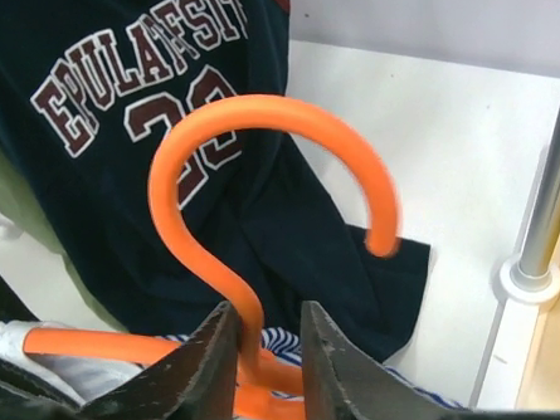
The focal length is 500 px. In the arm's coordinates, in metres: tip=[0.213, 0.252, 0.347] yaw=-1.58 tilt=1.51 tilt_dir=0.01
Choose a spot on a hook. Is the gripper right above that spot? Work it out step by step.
Hook: at (238, 113)
Where the gripper would land: (269, 311)
Gap right in the picture ≈ 0.007 m, ignoring height (the point only appears left of the landing spot because of the viewpoint)
Gap up in the picture ≈ 0.009 m
Picture right, in the arm's axes = (cos(yaw), sin(yaw)) = (cos(-1.58), sin(-1.58)) = (-0.009, -1.000)
Picture up, in the arm's axes = (-sin(yaw), cos(yaw)) = (1.000, -0.009)
Move = gap right · picture right + gap up · picture up = 0.007 · (-0.009, -1.000) + 0.009 · (1.000, -0.009) = (0.009, -0.007) m
New position = tip + move = (0.213, 0.252) + (0.009, -0.007) = (0.222, 0.245) m
Distance to move = √(0.009² + (-0.007)²) = 0.011 m
Lined up (within 0.02 m)? 0.011 < 0.02, so yes
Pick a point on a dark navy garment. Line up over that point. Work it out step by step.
Dark navy garment: at (101, 39)
Where the gripper would land: (269, 311)
Gap right in the picture ≈ -0.158 m
Gap up in the picture ≈ 0.300 m
Picture right, in the arm's axes = (cos(yaw), sin(yaw)) = (cos(-1.58), sin(-1.58)) = (-0.009, -1.000)
Picture up, in the arm's axes = (-sin(yaw), cos(yaw)) = (1.000, -0.009)
Move = gap right · picture right + gap up · picture up = -0.158 · (-0.009, -1.000) + 0.300 · (1.000, -0.009) = (0.301, 0.155) m
New position = tip + move = (0.213, 0.252) + (0.301, 0.155) = (0.514, 0.407) m
Distance to move = √(0.301² + 0.155²) = 0.339 m
Lined up before moving (within 0.02 m)? 0.339 ≥ 0.02, so no
